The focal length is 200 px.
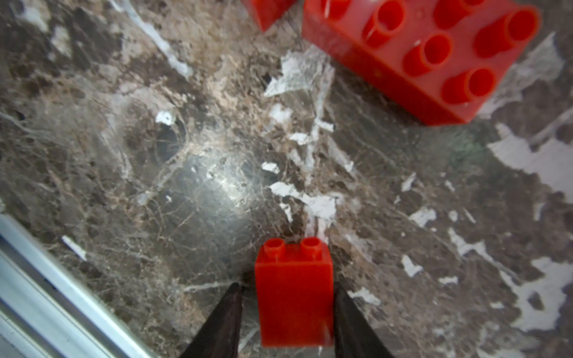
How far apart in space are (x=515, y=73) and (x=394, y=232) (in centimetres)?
7.4

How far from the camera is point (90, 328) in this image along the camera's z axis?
0.360 ft

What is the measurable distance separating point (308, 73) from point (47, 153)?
0.123 meters

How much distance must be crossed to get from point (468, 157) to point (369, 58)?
0.061 metres

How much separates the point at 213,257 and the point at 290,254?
0.040 metres

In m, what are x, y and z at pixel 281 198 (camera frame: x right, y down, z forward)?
(-0.001, 0.008, 0.091)

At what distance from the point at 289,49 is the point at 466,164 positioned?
0.086 meters

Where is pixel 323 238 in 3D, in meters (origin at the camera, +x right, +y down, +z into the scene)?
(0.019, 0.026, 0.094)

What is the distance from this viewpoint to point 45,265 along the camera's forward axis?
103 millimetres

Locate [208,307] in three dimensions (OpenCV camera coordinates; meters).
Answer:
(-0.039, 0.062, 0.104)

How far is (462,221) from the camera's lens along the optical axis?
0.294ft

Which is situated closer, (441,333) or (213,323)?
(213,323)

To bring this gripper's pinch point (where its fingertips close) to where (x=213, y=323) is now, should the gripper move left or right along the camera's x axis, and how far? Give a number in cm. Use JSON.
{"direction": "left", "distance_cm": 2.5}

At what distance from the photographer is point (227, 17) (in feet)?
0.259

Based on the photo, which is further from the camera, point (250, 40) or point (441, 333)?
point (441, 333)

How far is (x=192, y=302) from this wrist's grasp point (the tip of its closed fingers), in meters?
0.049

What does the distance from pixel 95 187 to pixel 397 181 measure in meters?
0.139

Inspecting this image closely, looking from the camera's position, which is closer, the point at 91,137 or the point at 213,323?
the point at 213,323

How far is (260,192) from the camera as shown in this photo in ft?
0.299

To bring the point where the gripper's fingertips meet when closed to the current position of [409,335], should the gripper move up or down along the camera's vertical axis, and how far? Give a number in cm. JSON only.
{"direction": "down", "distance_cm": 2.3}

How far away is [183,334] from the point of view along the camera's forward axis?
0.108 m

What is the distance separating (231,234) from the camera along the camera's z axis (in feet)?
0.314

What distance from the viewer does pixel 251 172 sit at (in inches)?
3.53

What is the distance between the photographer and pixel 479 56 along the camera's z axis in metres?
0.060

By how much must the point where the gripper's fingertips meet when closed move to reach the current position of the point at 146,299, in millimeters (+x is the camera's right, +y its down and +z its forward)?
(-72, 8, 9)
